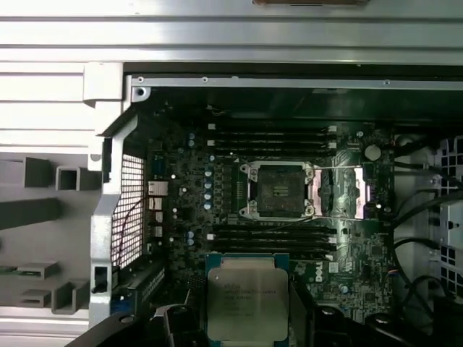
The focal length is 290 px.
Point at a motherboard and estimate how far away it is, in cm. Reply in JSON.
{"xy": [299, 188], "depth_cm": 35.9}
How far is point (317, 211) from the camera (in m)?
0.351
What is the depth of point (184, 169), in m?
0.368
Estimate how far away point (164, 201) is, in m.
0.352
